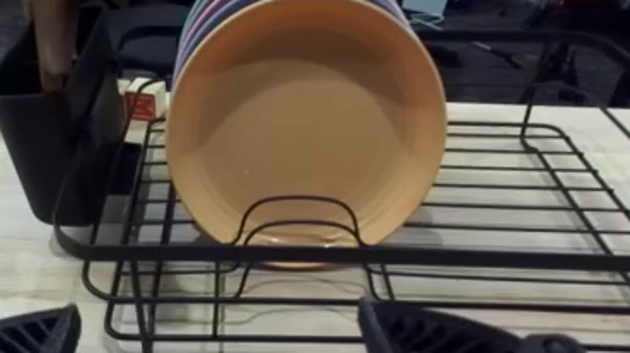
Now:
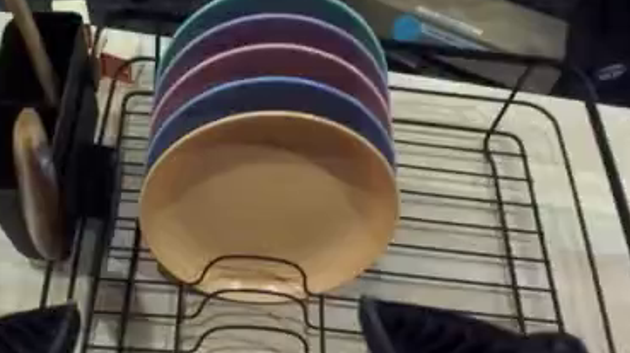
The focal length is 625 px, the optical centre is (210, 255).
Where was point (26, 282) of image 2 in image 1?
[45, 267]
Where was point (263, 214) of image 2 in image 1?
[299, 147]
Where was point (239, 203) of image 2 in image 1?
[272, 137]
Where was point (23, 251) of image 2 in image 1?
[43, 213]
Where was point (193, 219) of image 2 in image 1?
[224, 164]
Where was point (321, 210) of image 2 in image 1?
[360, 136]
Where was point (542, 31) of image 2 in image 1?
hidden
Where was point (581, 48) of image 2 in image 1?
hidden
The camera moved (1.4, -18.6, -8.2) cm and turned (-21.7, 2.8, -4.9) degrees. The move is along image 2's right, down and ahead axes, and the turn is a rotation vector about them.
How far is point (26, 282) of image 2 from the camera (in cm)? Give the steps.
Match in image 1: (45, 267)
Lens distortion: small
Without the rotation = (45, 267) rotated by (21.7, -2.8, 4.9) degrees = (8, 1)
Parallax in y = 1 - 282 = -281 px
Pixels from centre = 1 - 255 = -254 px
Depth = (focal length · move down - pixels from centre · move ahead) / parallax = (625 · (-18.6) - (-254) · (-8.2)) / (-281) = (-11625 - 2082.8) / (-281) = -13707.8 / (-281) = 48.8 cm
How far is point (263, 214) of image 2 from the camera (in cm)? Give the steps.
Match in image 1: (299, 147)
Lens distortion: small
Without the rotation = (299, 147) rotated by (21.7, -2.8, 4.9) degrees = (300, -117)
Parallax in y = -117 - 214 = -331 px
Pixels from centre = -117 - 255 = -372 px
Depth = (focal length · move down - pixels from centre · move ahead) / parallax = (625 · (-18.6) - (-372) · (-8.2)) / (-331) = (-11625 - 3050.4) / (-331) = -14675.4 / (-331) = 44.3 cm
